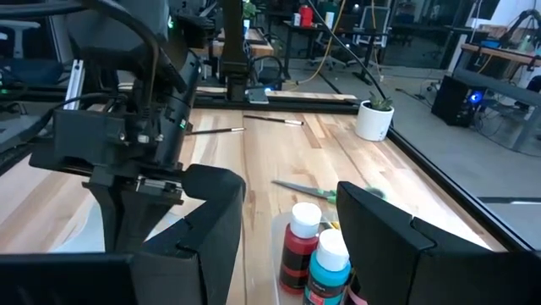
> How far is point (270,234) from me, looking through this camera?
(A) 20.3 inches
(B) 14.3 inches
B
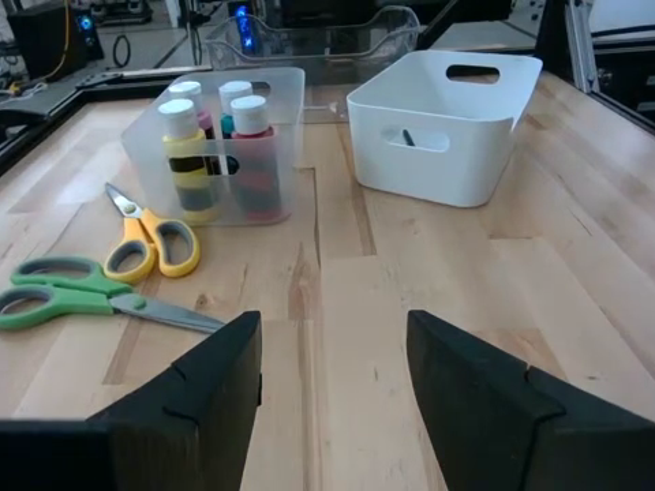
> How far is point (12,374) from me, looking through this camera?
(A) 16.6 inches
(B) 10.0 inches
B
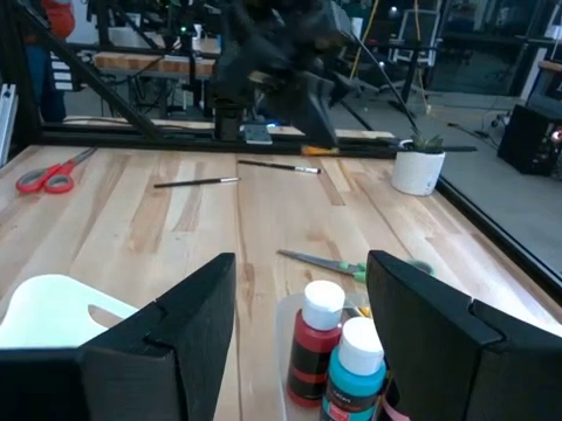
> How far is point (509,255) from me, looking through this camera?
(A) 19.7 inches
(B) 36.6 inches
A
